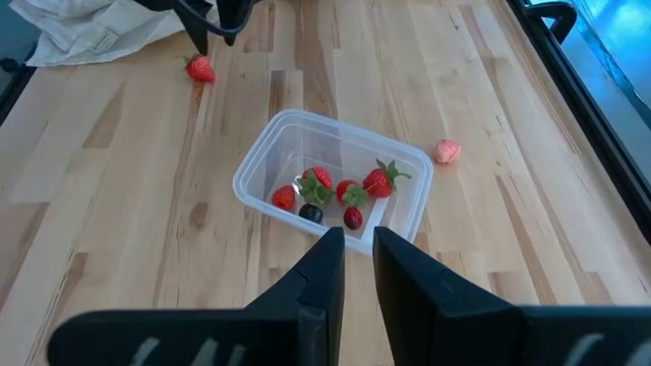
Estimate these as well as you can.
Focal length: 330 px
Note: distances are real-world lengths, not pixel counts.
Straight-line distance, pixel [617, 19] to pixel [337, 81]: 264.7 cm.
Straight-line distance, pixel [529, 121] to pixel [100, 206]: 52.0 cm.
Straight-line distance, pixel [348, 317] to pixel [461, 250]: 13.3 cm.
The depth of pixel [316, 109] is 42.3 cm.
Pixel [461, 250] appears at a camera distance of 33.2 cm.
Of pixel [617, 19] and pixel [337, 81], the lower depth value goes to pixel [337, 81].
From where the picture was taken, pixel [100, 206] is about 33.7 cm away.
Pixel [529, 121] appears at a camera distance of 43.0 cm.
